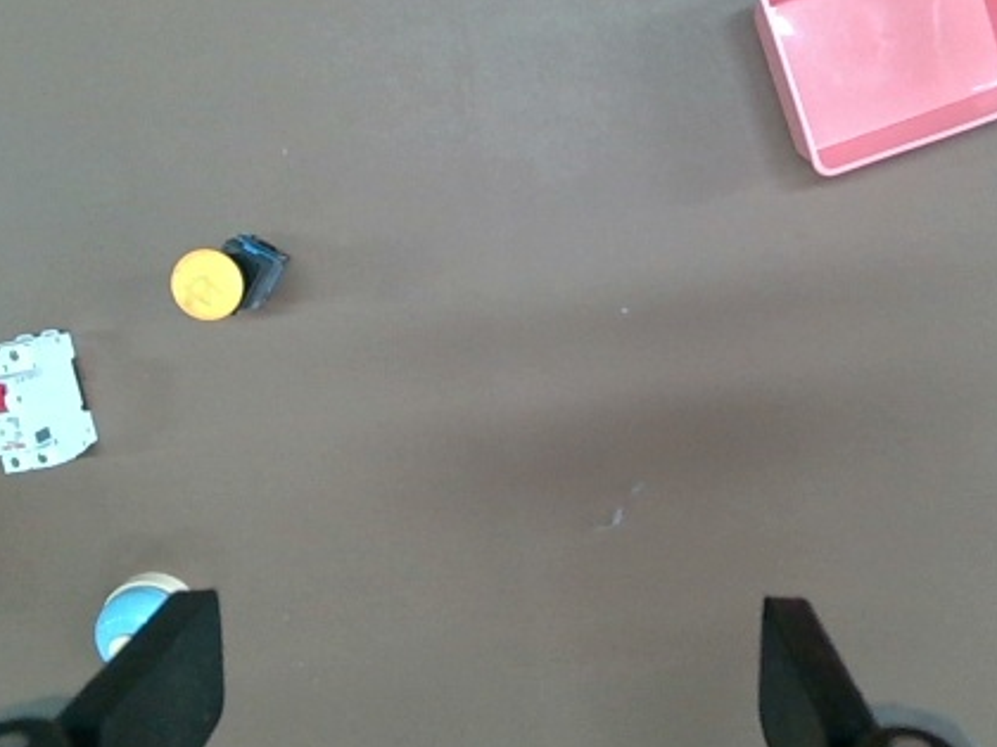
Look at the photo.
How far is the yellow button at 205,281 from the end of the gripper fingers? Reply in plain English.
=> Measured from the fingertips, the yellow button at 205,281 is 15.1 in away.
